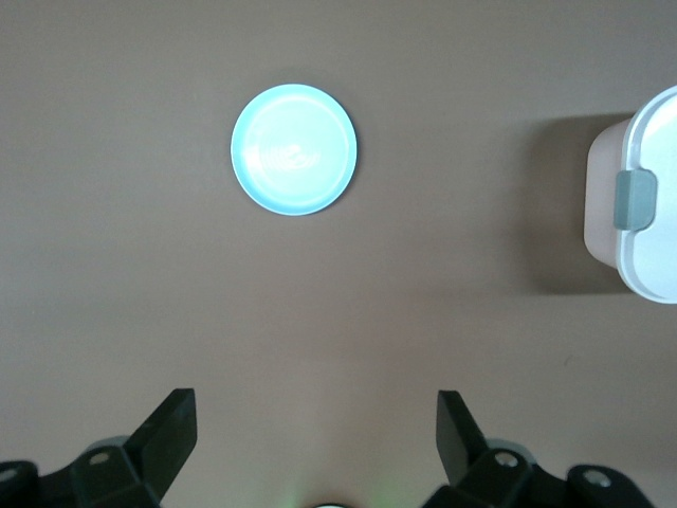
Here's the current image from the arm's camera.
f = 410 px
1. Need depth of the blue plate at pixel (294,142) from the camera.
23.6 in
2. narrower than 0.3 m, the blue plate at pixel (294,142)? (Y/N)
Y
